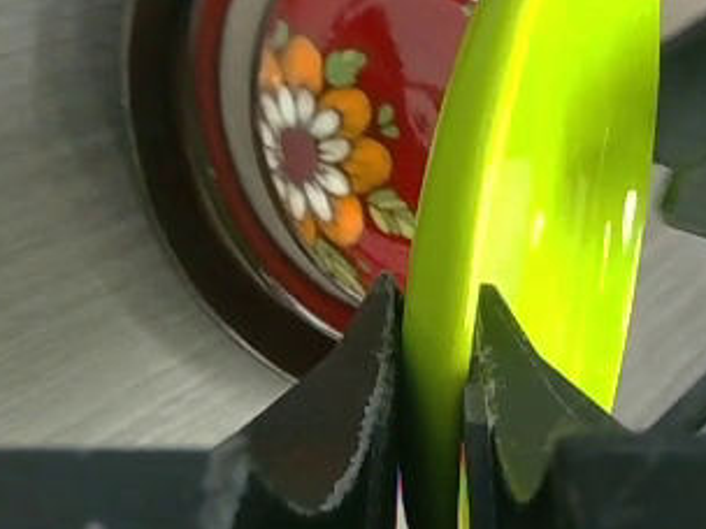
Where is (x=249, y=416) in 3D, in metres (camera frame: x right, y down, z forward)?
(-0.035, 0.053, 0.331)

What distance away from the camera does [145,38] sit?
0.286 meters

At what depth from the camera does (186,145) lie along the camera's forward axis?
292mm

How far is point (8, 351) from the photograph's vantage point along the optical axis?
0.933ft

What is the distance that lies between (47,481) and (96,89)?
0.286 metres

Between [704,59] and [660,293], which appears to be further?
[660,293]

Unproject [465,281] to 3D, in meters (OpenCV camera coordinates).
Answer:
(0.013, 0.002, 0.104)

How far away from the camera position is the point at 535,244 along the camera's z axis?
0.654 feet

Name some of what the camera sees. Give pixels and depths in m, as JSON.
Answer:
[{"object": "green plate", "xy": [546, 161], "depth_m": 0.199}]

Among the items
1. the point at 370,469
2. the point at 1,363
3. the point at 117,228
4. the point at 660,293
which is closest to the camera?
the point at 370,469

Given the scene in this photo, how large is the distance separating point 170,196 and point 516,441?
8.78 inches

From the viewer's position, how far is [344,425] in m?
0.088

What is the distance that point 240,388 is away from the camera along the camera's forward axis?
33.1cm

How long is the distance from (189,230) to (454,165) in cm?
19.6

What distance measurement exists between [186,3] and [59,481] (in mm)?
275

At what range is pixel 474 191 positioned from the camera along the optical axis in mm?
103

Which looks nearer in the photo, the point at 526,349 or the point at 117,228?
the point at 526,349

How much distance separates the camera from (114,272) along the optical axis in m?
0.305
